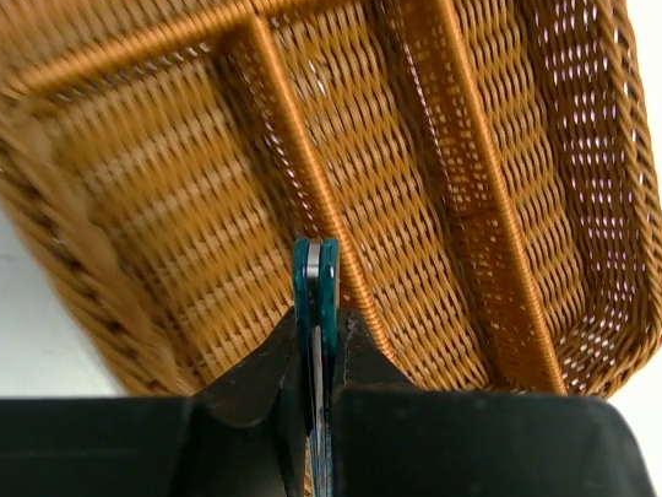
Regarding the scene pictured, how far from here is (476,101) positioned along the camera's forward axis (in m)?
0.22

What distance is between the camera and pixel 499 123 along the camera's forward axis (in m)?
0.29

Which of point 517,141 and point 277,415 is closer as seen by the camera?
point 277,415

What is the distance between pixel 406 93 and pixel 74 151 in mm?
166

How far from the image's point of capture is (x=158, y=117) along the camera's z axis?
221mm

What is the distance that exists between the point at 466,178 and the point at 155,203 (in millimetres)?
159

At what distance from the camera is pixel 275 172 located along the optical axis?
0.24 m

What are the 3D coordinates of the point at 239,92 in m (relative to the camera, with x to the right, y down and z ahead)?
(-0.043, -0.073, 0.230)

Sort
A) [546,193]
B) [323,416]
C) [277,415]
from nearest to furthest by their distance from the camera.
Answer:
[277,415], [323,416], [546,193]

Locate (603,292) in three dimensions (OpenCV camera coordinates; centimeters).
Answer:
(19.2, 3.1, 33.1)

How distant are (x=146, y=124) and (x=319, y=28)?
0.10 m

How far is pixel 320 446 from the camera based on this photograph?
12.0 cm

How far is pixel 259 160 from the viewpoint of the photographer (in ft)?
0.79

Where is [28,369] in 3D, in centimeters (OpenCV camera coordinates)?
(-14.0, 5.6, 22.4)

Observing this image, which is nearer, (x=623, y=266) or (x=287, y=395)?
(x=287, y=395)

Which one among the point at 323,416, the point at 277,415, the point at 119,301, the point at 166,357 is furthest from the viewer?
the point at 166,357

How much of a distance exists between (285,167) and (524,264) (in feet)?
0.43

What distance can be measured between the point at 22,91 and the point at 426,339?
23.8cm

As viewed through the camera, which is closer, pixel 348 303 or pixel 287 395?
pixel 287 395

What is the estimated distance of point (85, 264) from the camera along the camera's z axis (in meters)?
0.17

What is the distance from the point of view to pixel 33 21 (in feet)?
0.65

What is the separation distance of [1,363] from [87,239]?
86 mm

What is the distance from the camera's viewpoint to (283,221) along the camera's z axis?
0.25 metres
